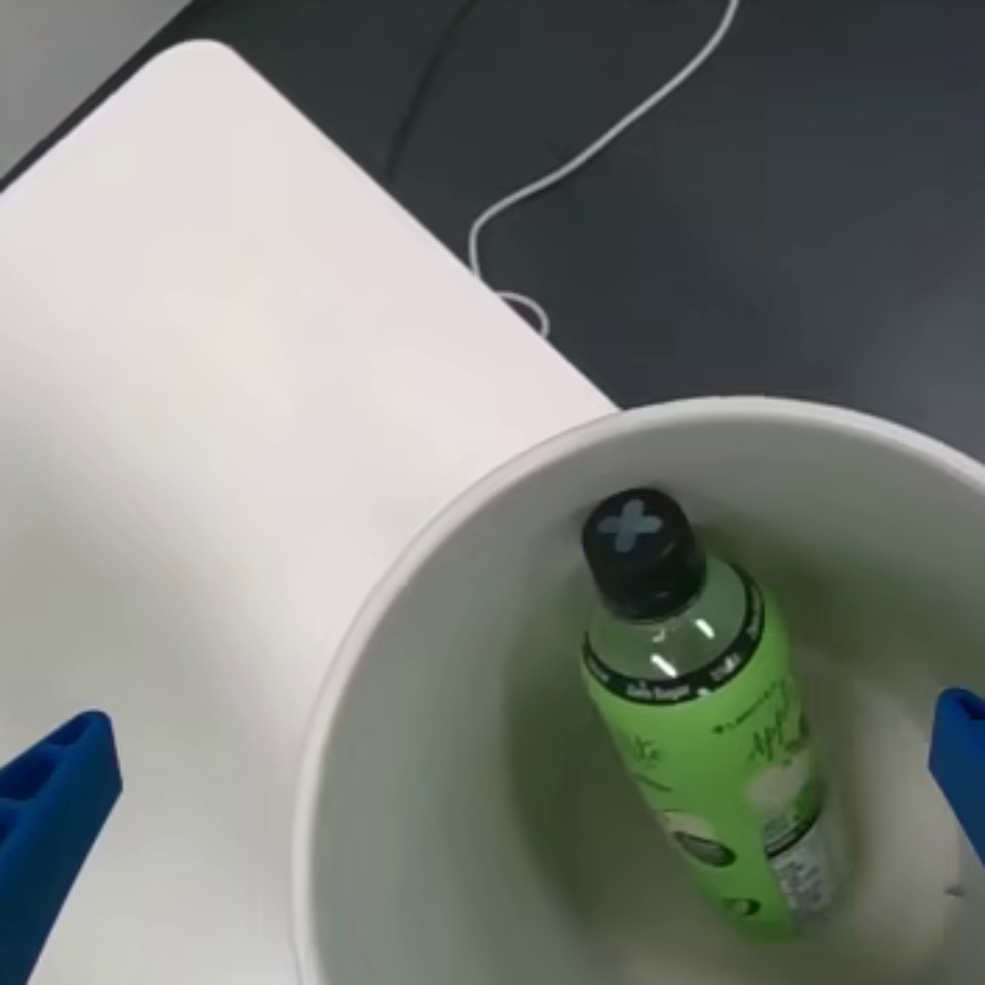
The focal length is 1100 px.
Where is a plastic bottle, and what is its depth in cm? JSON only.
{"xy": [698, 712], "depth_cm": 30.6}
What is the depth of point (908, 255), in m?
1.292
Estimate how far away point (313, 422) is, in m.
0.567
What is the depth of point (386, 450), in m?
0.552
